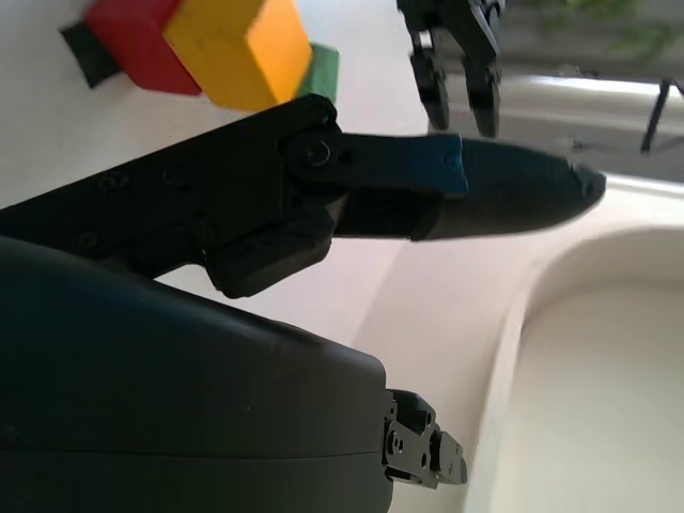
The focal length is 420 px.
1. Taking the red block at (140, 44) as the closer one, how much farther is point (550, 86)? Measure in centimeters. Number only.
107.2
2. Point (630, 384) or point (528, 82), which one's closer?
point (630, 384)
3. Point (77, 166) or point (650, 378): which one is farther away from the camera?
point (650, 378)
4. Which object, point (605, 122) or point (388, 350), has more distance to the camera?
point (605, 122)
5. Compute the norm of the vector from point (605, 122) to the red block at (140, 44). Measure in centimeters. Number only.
142.8
